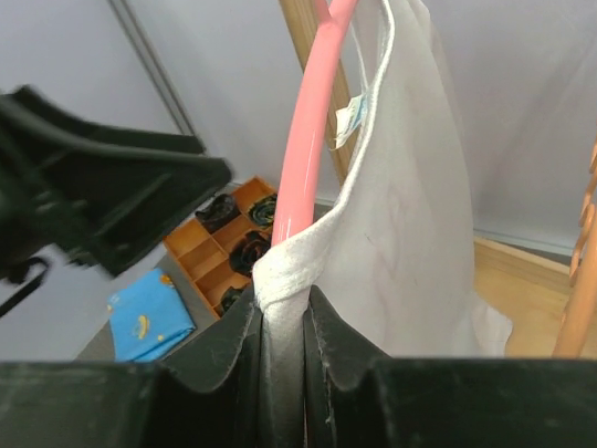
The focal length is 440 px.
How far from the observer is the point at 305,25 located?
1.394 feet

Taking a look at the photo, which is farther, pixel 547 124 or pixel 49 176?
pixel 547 124

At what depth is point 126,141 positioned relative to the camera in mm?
295

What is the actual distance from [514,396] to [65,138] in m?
0.210

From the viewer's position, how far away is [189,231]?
93.7 cm

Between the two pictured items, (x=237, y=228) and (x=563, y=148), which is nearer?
(x=563, y=148)

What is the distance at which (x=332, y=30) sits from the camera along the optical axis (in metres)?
0.165

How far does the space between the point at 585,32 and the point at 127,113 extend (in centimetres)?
78.7

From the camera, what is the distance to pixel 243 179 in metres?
1.078

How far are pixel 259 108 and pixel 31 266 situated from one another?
2.182 feet

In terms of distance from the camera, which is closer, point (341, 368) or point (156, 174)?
point (341, 368)

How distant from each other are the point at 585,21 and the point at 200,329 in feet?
2.361

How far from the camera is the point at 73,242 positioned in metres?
0.214

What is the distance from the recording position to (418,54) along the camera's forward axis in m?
0.237

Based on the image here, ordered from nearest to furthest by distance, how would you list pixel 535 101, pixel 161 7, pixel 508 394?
1. pixel 508 394
2. pixel 535 101
3. pixel 161 7

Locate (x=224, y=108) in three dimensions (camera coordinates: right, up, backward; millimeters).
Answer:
(-155, 241, -917)

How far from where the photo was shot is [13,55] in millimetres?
714

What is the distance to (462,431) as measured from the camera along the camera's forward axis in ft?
0.100

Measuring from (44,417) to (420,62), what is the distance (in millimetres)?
247

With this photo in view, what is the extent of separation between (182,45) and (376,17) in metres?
0.725

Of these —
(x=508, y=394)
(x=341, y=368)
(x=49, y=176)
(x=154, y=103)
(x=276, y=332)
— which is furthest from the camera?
(x=154, y=103)

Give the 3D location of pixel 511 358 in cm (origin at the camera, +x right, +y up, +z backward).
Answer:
(1.7, -1.1, -3.4)

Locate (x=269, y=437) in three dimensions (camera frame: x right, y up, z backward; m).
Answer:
(-0.007, -0.051, -0.101)
